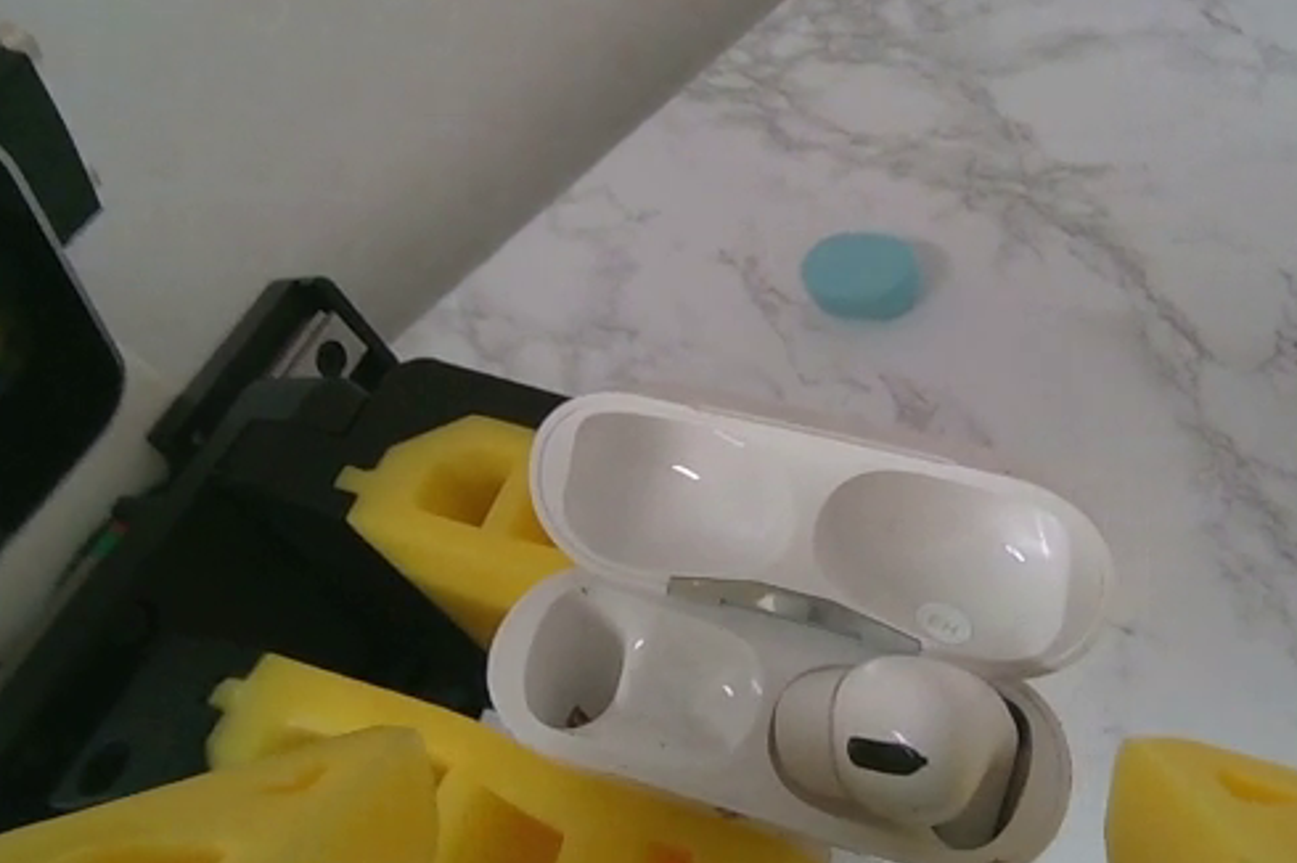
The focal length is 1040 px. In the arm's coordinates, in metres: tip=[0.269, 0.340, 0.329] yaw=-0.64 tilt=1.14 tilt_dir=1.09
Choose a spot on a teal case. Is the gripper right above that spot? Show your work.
Teal case: at (864, 276)
Where the gripper would land: (796, 780)
Gap right in the picture ≈ -0.051 m, ignoring height (the point only appears right of the landing spot because of the viewpoint)
Gap up in the picture ≈ 0.325 m
Picture right, in the arm's axes = (cos(yaw), sin(yaw)) = (cos(-0.64), sin(-0.64)) = (0.802, -0.597)
Picture up, in the arm's axes = (-sin(yaw), cos(yaw)) = (0.597, 0.802)
Move = gap right × picture right + gap up × picture up = -0.051 × (0.802, -0.597) + 0.325 × (0.597, 0.802) = (0.153, 0.291) m
New position = tip + move = (0.269, 0.340) + (0.153, 0.291) = (0.422, 0.631) m
Length of the move = √(0.153² + 0.291²) = 0.329 m
Lined up (within 0.02 m)? 0.329 ≥ 0.02, so no
